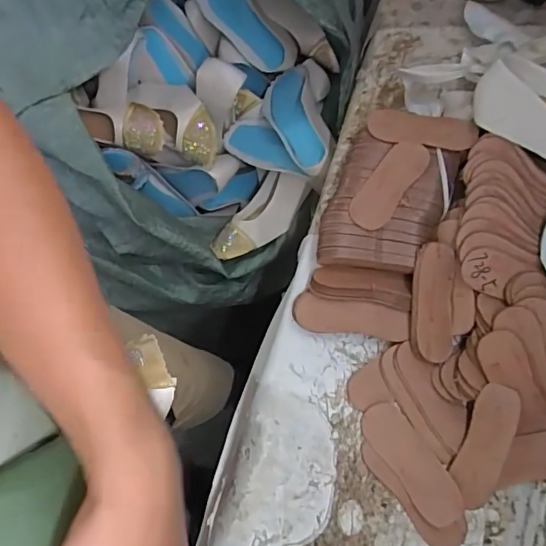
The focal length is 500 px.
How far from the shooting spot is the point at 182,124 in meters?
0.86

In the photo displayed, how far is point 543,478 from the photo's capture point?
55.3 cm

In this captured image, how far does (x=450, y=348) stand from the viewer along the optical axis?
1.931ft

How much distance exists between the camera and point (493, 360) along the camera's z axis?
1.831 ft

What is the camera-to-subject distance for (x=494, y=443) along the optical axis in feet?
1.81

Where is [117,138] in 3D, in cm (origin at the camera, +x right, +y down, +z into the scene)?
(-27.5, -23.7, 88.6)

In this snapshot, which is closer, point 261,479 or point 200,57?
point 261,479

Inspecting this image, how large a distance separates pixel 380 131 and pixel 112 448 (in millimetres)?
553

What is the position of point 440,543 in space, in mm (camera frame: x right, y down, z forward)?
(177, 286, 530)

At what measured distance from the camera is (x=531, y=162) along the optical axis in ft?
1.98

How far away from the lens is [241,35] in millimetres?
901

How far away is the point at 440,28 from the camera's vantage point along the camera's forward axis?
2.626 ft

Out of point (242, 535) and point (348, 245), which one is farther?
point (348, 245)

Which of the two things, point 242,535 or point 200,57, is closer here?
point 242,535

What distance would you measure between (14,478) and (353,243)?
43.7 centimetres

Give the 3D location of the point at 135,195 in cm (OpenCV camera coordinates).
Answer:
(-22.6, -12.7, 82.2)

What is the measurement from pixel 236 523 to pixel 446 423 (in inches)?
10.17

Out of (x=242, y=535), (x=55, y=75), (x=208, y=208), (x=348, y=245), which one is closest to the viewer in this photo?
(x=242, y=535)

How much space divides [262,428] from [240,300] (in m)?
0.42

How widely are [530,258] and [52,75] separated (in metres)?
0.75

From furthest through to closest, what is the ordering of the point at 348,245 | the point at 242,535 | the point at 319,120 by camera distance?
the point at 319,120
the point at 348,245
the point at 242,535

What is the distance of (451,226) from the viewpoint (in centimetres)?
61.6

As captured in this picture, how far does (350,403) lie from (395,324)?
10.8 cm
